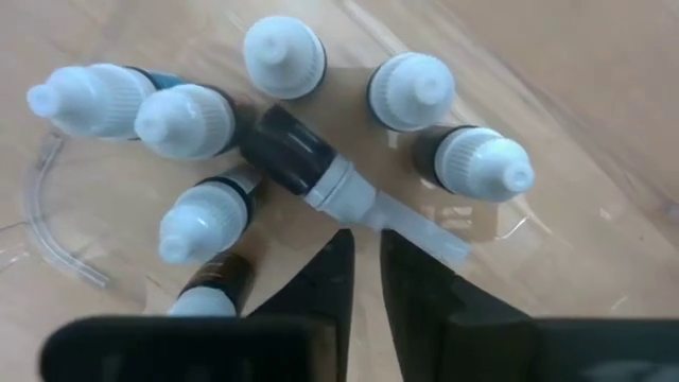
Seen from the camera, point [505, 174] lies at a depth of seven centimetres.
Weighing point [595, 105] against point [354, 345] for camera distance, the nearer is point [595, 105].
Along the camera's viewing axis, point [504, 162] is seven centimetres out.
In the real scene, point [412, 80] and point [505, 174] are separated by three centimetres, point to point.
